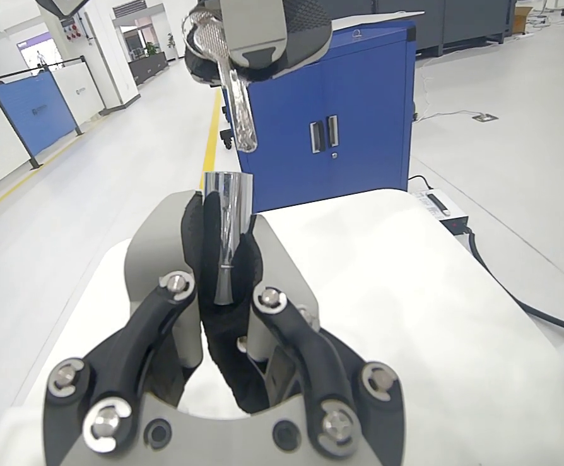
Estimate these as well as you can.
Query: Let me know the depth of the blue cabinet at 343,136.
Result: The z-distance from the camera to the blue cabinet at 343,136 is 110.6 cm.
Query: Find the distance between the blue cabinet at 343,136 and the silver key at 233,85.
Result: As the crow flies, the blue cabinet at 343,136 to the silver key at 233,85 is 106.4 cm.
Query: I want to know how far the chrome cylinder at 228,217 is from the camera.
Result: From where the picture was taken, the chrome cylinder at 228,217 is about 10.6 cm away.
